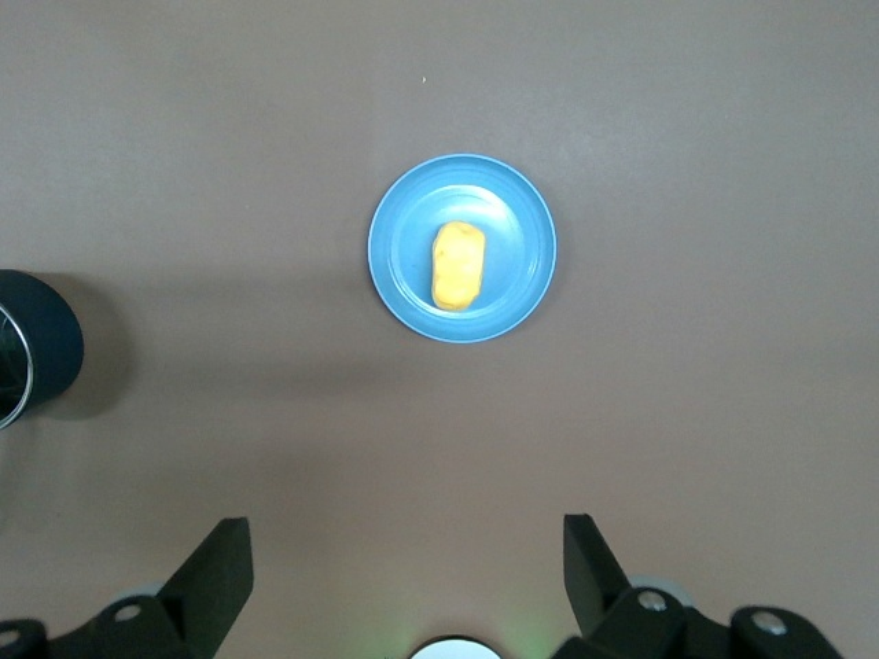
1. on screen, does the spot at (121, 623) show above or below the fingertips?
below
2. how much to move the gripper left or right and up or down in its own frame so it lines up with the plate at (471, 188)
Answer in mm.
right by 45 mm; up by 163 mm
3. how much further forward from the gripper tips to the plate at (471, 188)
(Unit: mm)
416 mm
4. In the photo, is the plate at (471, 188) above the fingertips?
yes
